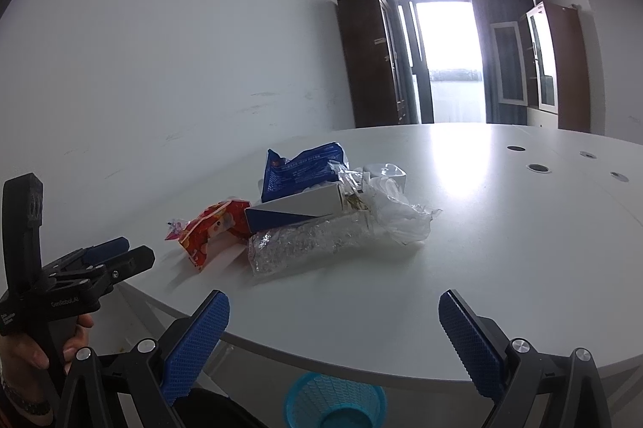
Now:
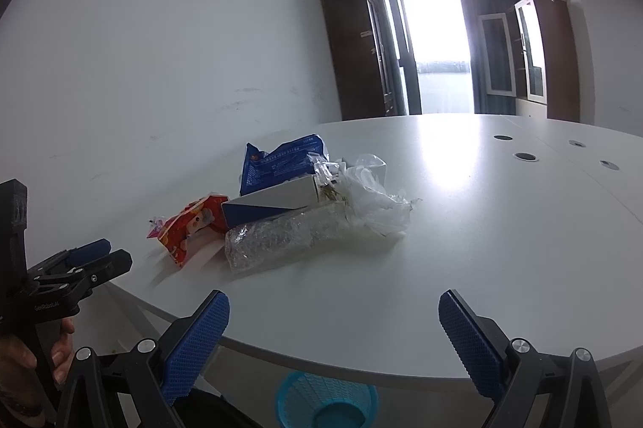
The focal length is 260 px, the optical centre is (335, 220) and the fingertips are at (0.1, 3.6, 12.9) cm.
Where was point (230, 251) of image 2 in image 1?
[253, 256]
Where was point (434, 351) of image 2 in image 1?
[443, 356]
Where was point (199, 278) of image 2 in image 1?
[218, 281]
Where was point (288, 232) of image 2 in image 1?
[312, 238]
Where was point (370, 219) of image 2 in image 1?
[392, 228]
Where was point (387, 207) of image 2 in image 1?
[410, 217]
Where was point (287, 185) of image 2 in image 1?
[311, 193]
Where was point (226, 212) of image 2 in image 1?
[249, 217]
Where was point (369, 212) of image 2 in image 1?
[391, 221]
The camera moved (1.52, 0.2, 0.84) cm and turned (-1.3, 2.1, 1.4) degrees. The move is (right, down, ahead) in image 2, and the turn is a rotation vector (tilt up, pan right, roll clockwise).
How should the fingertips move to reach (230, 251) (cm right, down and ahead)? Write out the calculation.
Match in image 1: (253, 256)
Lens distortion: too large to triangulate
Depth: about 27.8 cm
Right of the camera: about -12.0 cm
Down from the camera: about 3.5 cm
From the fingertips = (right, down, depth) - fingertips = (-12.0, 3.5, 27.8) - (0.1, 3.6, 12.9) = (-12.1, -0.1, 14.9) cm
Would closing now pinch that exact spot? no
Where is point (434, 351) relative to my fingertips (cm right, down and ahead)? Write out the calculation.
Match in image 1: (443, 356)
Lens distortion: too large to triangulate
Depth: about 16.3 cm
Right of the camera: about 7.2 cm
Down from the camera: about 9.6 cm
From the fingertips = (right, down, depth) - fingertips = (7.2, 9.6, 16.3) - (0.1, 3.6, 12.9) = (7.1, 6.0, 3.4) cm
Would closing now pinch that exact spot? no
